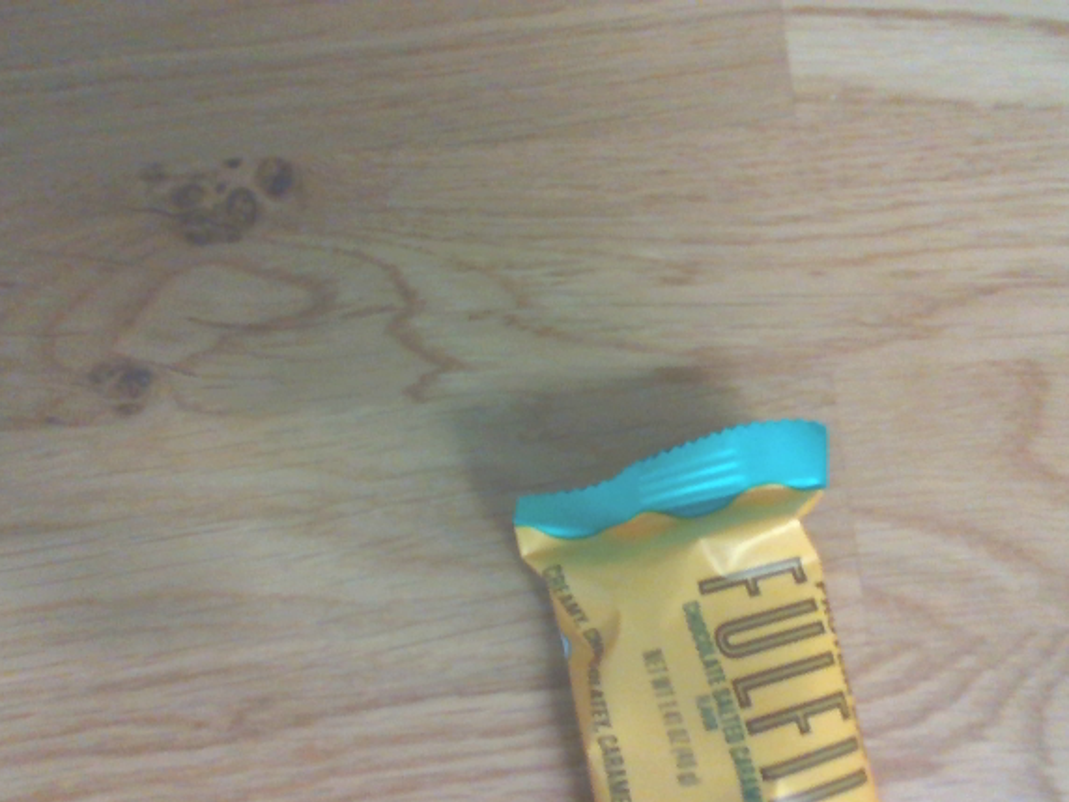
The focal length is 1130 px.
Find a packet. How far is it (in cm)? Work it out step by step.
Pixel: (677, 565)
Edges: (575, 699), (840, 657)
Apparent size = √((840 − 575)² + (699 − 657)²) = 268 px
True size ≈ 4.6 cm
Distance from the camera = focal length × true size ÷ apparent size = 1130 × 4.6 ÷ 268 = 19.4 cm
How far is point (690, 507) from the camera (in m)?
0.201
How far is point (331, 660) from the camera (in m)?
0.207
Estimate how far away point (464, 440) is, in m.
0.216
